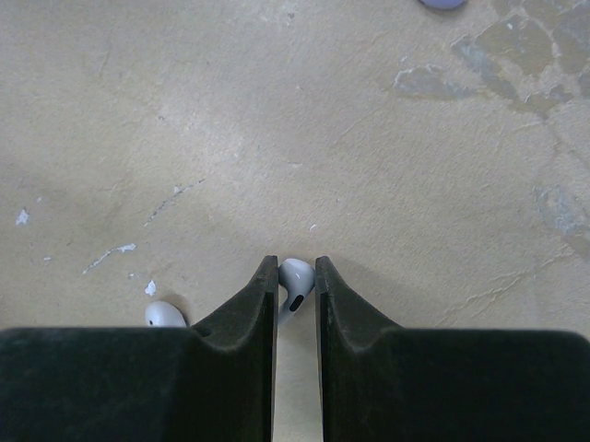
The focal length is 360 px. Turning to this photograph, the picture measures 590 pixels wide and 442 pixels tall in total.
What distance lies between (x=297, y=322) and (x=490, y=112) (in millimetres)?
123

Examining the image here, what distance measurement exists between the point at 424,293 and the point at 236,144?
0.346 ft

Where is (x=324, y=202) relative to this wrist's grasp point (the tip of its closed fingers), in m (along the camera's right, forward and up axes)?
(0.011, 0.009, 0.026)

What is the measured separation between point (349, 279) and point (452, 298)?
0.149 feet

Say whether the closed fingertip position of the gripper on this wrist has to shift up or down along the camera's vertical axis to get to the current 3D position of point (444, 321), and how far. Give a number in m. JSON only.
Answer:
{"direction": "down", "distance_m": 0.026}

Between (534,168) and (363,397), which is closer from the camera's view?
(363,397)

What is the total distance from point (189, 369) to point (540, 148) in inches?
6.43

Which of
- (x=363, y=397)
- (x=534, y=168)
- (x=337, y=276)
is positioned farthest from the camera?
(x=534, y=168)

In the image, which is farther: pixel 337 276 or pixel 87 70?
pixel 87 70

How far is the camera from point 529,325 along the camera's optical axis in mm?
155

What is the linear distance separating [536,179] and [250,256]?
0.126 meters

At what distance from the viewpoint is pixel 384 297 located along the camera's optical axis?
160mm

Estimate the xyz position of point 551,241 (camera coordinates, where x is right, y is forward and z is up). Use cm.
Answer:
(10.6, 15.1, -0.7)

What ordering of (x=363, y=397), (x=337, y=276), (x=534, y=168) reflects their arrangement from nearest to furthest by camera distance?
(x=363, y=397) < (x=337, y=276) < (x=534, y=168)

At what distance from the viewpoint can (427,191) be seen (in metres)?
0.154

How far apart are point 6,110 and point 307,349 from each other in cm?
17.9

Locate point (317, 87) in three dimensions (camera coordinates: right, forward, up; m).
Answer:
(0.007, 0.154, 0.059)

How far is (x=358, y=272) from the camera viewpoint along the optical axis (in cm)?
16.0

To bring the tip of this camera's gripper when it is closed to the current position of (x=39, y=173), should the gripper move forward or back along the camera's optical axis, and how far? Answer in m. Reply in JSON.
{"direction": "forward", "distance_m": 0.020}

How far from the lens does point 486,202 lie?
15.2 cm

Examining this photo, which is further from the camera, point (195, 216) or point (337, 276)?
point (195, 216)

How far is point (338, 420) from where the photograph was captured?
0.244 feet

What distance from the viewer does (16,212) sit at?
17.3 cm

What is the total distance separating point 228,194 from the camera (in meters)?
0.162

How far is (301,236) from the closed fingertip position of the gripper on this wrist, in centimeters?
1.6

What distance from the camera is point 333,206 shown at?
0.158 m

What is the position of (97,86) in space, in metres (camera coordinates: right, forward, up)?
(-0.093, 0.163, 0.064)
